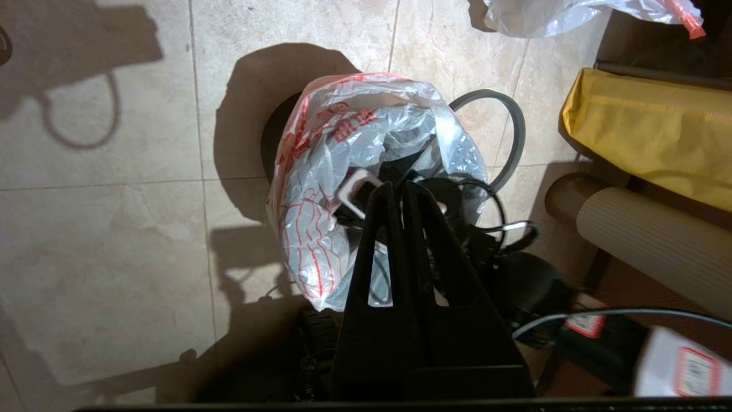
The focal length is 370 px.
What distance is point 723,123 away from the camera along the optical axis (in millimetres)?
595

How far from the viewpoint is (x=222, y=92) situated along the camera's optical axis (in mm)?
547

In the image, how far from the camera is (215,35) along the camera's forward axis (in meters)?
0.513

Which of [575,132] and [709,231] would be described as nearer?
[709,231]

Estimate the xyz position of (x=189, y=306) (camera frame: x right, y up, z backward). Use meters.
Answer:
(-0.323, -0.172, -0.682)

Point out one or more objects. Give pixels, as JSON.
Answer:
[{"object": "bin", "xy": [273, 134]}, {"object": "grey rim ring", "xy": [520, 131]}]

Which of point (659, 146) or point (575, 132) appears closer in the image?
point (659, 146)

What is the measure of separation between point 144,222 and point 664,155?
0.939 metres

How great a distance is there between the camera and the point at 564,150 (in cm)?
89.8

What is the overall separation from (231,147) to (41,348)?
457 millimetres

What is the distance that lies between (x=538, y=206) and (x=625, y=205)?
0.196m

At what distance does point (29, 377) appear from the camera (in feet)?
2.033

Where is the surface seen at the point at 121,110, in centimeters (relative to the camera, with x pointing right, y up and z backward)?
(-33.5, 14.2, -50.8)

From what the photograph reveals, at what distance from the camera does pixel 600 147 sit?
795 mm

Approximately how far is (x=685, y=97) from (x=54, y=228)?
1050 millimetres

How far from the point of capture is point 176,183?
57.8 centimetres

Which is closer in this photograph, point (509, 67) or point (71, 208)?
point (71, 208)

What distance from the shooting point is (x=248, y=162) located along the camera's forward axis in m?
0.608
